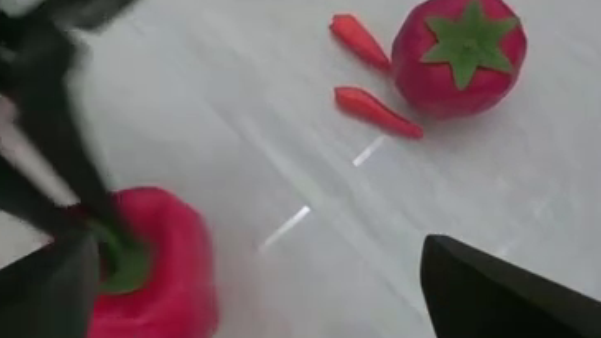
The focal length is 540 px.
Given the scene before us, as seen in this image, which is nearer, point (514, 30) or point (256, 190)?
point (514, 30)

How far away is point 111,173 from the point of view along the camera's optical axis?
1.096 ft

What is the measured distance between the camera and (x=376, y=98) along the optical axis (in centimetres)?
33.2

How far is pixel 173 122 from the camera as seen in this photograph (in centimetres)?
34.2

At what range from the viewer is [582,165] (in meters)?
0.320

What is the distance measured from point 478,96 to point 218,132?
0.152 m

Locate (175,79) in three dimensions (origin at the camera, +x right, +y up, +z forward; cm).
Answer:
(-8.5, 6.0, 35.2)

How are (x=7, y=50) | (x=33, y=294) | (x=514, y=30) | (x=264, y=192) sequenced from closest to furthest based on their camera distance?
(x=33, y=294) < (x=7, y=50) < (x=514, y=30) < (x=264, y=192)

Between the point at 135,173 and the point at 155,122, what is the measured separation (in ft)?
0.120

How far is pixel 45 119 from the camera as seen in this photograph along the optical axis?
0.178 m

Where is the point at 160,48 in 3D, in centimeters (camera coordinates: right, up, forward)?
(-9.8, 8.4, 36.1)

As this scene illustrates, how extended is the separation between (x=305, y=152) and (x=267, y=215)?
45 mm

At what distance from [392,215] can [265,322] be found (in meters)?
0.094

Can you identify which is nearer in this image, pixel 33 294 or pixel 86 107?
pixel 33 294

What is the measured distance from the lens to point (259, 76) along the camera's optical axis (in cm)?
34.8

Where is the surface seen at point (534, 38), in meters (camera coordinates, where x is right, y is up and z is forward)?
(0.138, 0.078, 0.345)

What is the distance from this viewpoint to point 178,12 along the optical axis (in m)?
0.369

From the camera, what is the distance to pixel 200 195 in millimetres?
326

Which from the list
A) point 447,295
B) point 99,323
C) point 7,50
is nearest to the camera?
point 447,295

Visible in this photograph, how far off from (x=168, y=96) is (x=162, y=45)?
41mm

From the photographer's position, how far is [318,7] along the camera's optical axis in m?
0.362

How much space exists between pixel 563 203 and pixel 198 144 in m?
0.210

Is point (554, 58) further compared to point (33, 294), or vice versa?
point (554, 58)
